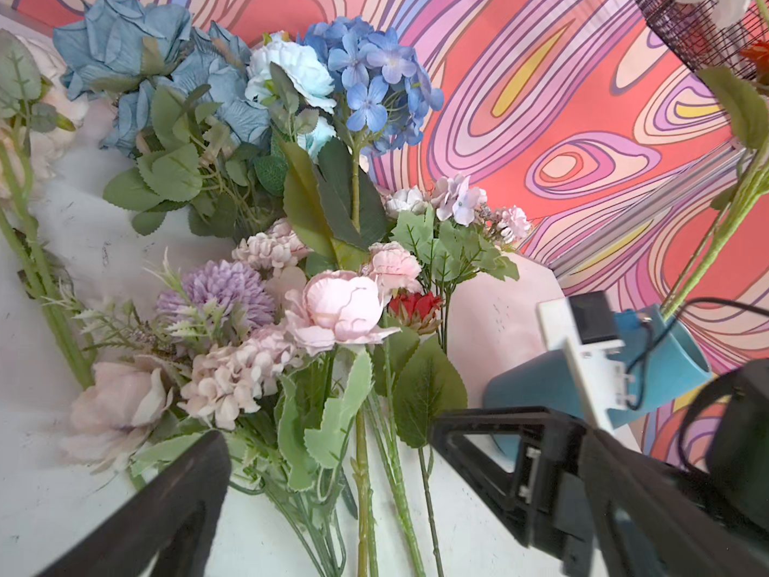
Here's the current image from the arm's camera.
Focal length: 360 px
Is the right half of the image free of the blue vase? No
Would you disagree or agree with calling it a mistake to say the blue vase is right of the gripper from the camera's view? Disagree
